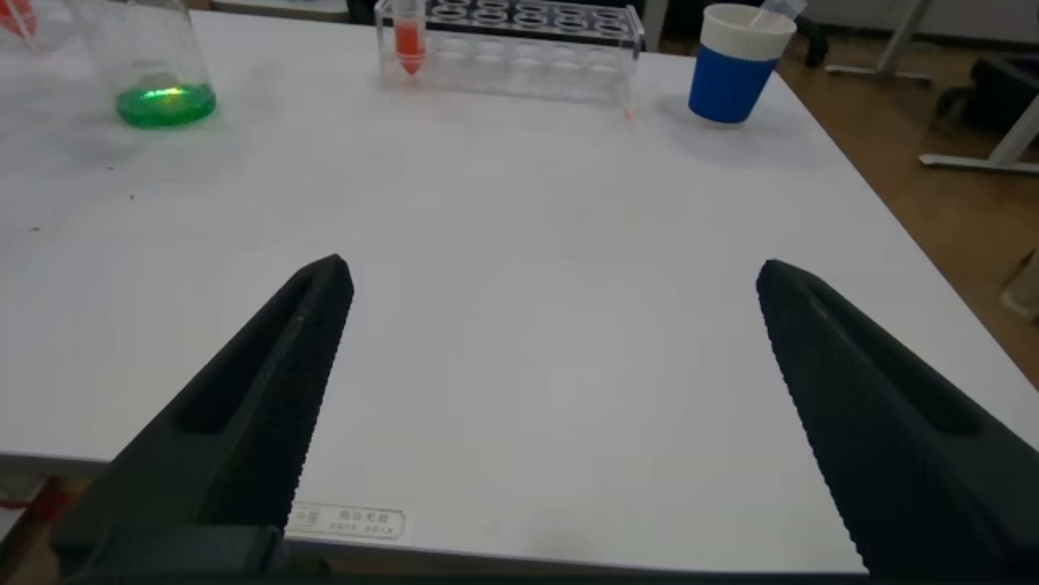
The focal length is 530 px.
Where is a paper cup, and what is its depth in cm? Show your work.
Pixel: (741, 49)
Endpoints: (698, 57), (771, 71)
Apparent size = √((771 - 698)² + (71 - 57)²) = 74 px
Real size ≈ 6.4 cm
Distance = focal length × real size / apparent size = 530 × 6.4 / 74 = 45.8 cm
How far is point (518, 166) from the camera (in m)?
0.421
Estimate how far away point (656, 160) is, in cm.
44.6
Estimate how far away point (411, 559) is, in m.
0.215
